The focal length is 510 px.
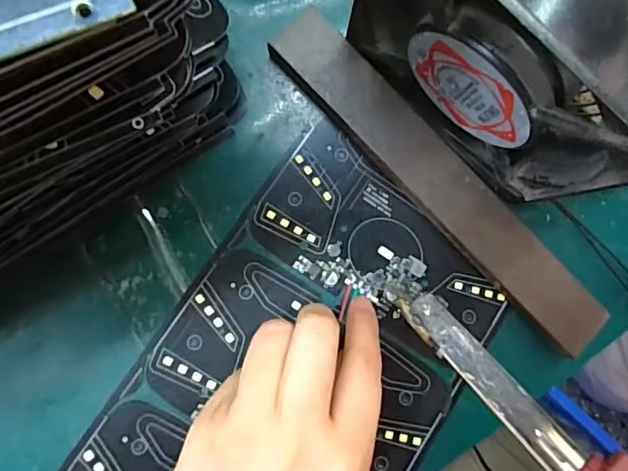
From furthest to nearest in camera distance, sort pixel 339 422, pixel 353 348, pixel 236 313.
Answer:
pixel 236 313 > pixel 353 348 > pixel 339 422

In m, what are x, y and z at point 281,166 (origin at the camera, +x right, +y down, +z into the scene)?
(-0.015, -0.035, 0.253)

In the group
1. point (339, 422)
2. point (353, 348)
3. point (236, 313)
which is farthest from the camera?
point (236, 313)

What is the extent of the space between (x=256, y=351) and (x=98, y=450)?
9.7cm

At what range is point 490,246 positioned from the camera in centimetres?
24.0

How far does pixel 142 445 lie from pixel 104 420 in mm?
20

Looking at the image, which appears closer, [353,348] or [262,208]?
[353,348]

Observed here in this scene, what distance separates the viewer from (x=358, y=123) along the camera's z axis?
238mm

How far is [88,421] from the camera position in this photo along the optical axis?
253mm

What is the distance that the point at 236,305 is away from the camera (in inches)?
9.92

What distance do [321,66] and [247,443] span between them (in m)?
0.160

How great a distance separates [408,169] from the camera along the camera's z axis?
23.8 centimetres

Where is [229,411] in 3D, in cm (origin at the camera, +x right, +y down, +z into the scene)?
(-2.9, 6.2, 19.8)

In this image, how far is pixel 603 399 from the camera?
781 millimetres

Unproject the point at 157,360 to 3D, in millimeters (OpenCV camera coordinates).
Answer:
(-69, 55, 252)

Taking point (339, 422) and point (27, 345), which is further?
point (27, 345)

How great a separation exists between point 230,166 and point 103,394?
0.116 m

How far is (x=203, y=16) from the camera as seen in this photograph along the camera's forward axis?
0.207 m

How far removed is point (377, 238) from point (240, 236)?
66 mm

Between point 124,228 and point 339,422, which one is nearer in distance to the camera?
point 339,422

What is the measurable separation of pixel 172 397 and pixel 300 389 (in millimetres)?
86

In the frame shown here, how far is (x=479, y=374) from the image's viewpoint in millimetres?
195

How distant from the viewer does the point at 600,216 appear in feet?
0.839
